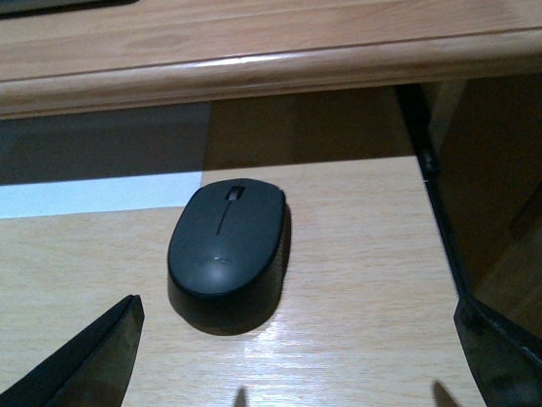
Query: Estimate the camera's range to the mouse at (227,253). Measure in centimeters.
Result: Roughly 18.9 cm.
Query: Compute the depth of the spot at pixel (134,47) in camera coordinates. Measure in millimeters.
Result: It's 228 mm away.
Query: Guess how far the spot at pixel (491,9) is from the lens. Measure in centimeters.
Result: Somewhere near 20.7 cm.
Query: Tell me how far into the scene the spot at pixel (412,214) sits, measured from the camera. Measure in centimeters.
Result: About 22.5 cm.
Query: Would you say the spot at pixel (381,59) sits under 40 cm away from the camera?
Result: yes
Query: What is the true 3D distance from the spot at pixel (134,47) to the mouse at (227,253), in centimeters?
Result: I get 13.6 cm.
